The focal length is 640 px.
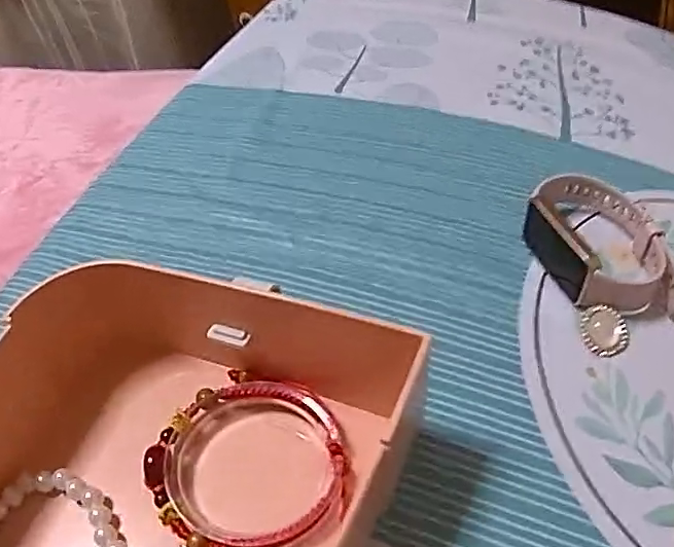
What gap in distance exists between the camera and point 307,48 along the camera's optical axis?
400 mm

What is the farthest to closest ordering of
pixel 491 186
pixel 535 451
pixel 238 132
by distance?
pixel 238 132 → pixel 491 186 → pixel 535 451

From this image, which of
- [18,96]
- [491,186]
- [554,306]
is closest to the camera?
[554,306]

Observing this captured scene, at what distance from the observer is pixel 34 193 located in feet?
1.749

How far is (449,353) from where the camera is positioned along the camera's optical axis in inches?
8.97

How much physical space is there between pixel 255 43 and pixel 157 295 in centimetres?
26.8

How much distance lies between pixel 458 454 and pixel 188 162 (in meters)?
0.204

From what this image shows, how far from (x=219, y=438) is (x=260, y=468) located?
0.061 feet

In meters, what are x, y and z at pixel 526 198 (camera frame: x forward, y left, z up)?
(0.286, -0.089, 0.038)

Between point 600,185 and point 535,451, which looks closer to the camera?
point 535,451

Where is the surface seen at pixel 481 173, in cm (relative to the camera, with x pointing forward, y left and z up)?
(29.9, -7.1, 5.0)

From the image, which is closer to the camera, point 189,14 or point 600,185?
point 600,185

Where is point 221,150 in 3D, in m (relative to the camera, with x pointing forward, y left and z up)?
(0.326, 0.057, 0.066)

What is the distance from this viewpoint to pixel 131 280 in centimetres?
20.2

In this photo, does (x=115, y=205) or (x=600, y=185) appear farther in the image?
(x=115, y=205)

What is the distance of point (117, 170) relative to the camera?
32.7 centimetres

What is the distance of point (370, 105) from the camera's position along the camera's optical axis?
34.6 centimetres

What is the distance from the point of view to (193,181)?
1.018 feet

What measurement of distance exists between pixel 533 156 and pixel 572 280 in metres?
0.094

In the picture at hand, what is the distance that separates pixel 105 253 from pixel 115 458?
11.3 centimetres

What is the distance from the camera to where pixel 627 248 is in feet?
0.864

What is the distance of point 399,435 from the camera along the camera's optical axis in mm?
164

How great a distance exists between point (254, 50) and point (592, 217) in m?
0.242
